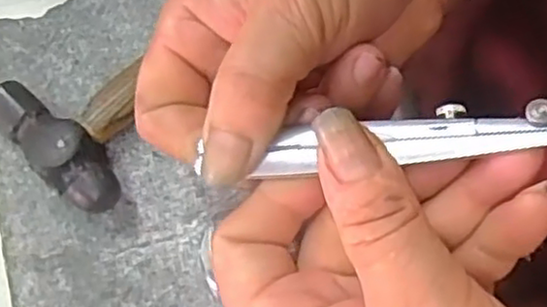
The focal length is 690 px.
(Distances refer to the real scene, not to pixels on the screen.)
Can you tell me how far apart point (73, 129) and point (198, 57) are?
6.6 cm

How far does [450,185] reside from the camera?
190 millimetres

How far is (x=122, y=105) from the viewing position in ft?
0.859

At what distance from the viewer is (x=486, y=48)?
0.960 ft

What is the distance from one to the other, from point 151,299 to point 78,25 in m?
0.123

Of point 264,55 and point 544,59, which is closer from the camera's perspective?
point 264,55

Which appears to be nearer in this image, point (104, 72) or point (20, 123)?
point (20, 123)

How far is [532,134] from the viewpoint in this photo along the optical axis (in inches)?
6.99

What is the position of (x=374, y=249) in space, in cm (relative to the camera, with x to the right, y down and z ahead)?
(2.5, 2.3, 17.1)

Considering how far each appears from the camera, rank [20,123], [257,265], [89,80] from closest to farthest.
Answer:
[257,265] < [20,123] < [89,80]

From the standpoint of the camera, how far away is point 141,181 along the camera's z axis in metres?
0.267

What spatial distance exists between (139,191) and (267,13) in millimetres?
102

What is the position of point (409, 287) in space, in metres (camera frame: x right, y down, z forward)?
(0.031, 0.030, 0.162)

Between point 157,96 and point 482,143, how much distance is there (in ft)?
0.323

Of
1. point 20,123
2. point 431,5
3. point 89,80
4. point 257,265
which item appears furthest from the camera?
point 89,80

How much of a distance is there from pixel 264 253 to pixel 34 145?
0.360 feet

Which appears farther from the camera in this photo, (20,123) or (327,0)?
(20,123)

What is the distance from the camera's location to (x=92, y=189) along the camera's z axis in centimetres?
24.7

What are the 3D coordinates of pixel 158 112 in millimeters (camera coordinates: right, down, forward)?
(-36, -13, 215)

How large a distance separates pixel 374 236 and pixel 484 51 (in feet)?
0.501

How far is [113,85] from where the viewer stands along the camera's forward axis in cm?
26.6

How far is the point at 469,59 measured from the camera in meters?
0.310

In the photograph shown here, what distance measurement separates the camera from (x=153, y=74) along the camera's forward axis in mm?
215
